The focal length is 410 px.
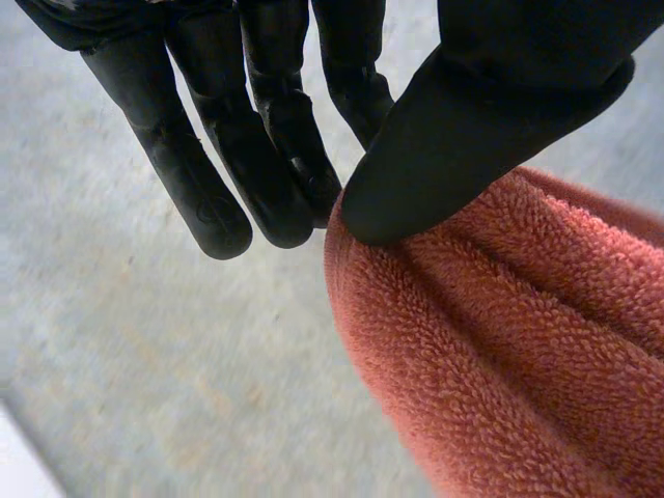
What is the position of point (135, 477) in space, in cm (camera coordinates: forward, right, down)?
(66.3, -32.4, 37.0)

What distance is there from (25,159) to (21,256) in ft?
0.633

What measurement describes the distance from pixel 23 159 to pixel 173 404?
21.54 inches

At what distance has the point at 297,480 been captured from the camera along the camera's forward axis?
0.687 metres

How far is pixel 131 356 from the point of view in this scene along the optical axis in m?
0.706

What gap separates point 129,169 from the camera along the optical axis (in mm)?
789

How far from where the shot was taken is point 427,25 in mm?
958

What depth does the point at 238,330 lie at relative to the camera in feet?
2.420

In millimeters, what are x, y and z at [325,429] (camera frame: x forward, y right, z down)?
(713, -14, 310)

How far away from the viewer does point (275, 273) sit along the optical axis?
77.1cm

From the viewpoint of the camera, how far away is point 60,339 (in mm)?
700

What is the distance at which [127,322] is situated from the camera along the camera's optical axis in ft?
2.361

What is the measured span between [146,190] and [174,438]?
0.455m

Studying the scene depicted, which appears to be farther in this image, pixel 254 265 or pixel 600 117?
pixel 600 117

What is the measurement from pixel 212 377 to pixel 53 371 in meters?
0.265

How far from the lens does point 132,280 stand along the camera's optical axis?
738mm

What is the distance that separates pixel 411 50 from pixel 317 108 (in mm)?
273

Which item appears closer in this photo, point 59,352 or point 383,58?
point 59,352

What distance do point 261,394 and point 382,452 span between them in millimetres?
235

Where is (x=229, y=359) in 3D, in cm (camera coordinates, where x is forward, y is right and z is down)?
(72.4, -18.4, 19.1)
